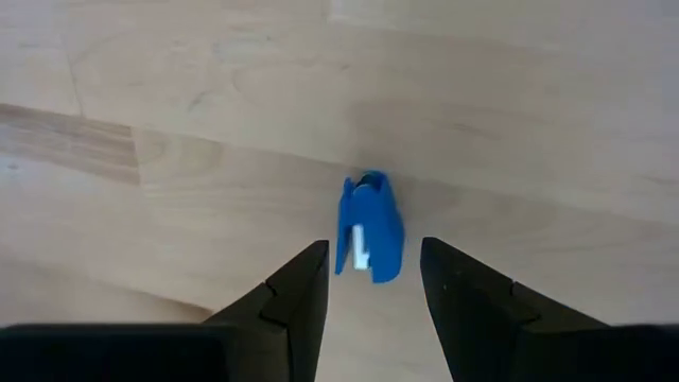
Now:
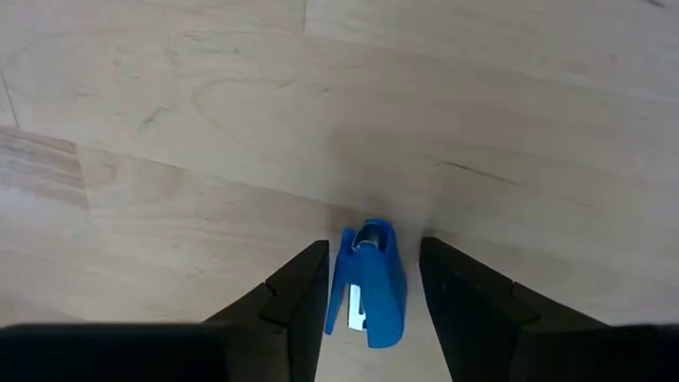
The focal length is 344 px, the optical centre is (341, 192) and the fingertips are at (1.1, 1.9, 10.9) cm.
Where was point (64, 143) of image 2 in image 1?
[120, 127]
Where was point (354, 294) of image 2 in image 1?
[358, 235]
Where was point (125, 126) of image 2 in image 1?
[174, 109]
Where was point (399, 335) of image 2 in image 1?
[398, 270]
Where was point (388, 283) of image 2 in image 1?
[386, 222]
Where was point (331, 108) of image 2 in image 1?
[350, 84]
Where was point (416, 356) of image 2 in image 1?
[412, 290]
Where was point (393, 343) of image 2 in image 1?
[393, 277]
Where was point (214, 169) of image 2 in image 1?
[250, 142]
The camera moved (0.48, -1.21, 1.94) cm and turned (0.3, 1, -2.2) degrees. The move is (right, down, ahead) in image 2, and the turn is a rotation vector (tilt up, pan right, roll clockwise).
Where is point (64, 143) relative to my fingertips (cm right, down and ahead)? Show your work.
In image 1: (120, 127)
Lens distortion: small
Corrected for the turn = (120, 127) rotated by (-0.3, -1, 2.2) degrees = (114, 119)
Parallax in x = 114 - 64 = 50 px
Pixels from centre = 114 - 341 = -227 px
Depth = (focal length * move right - pixels from centre * move ahead) / parallax = (344 * 0.48 - (-227) * 1.94) / 50 = (165.12 - (-440.38)) / 50 = 605.5 / 50 = 12.1 cm
Right of the camera ≈ -9.9 cm
Down from the camera ≈ -1.8 cm
From the fingertips = (right, down, depth) - fingertips = (-9.9, -1.8, 12.1) - (1.1, 1.9, 10.9) = (-11.0, -3.7, 1.2) cm
Between the fingers? no
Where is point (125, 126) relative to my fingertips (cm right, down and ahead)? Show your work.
In image 1: (174, 109)
Lens distortion: small
Corrected for the turn = (174, 109) rotated by (-0.3, -1, 2.2) degrees = (170, 104)
Parallax in x = 170 - 125 = 45 px
Pixels from centre = 170 - 341 = -171 px
Depth = (focal length * move right - pixels from centre * move ahead) / parallax = (344 * 0.48 - (-171) * 1.94) / 45 = (165.12 - (-331.74)) / 45 = 496.86 / 45 = 11.0 cm
Right of the camera = (x - centre x) * depth / focal length = (125 - 341) * 11.0 / 344 = -6.9 cm
Down from the camera = (y - centre y) * depth / focal length = (126 - 192) * 11.0 / 344 = -2.1 cm
From the fingertips = (right, down, depth) - fingertips = (-6.9, -2.1, 11.0) - (1.1, 1.9, 10.9) = (-8.0, -4.0, 0.1) cm
Between the fingers? no
